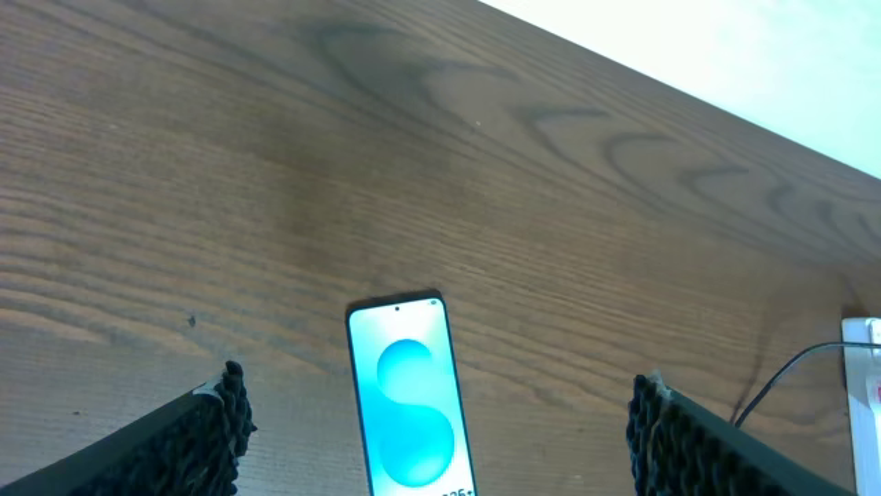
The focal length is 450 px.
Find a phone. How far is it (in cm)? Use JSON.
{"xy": [415, 434], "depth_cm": 31.3}
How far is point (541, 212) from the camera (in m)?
0.40
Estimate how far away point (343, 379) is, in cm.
31.3
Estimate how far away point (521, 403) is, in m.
0.36
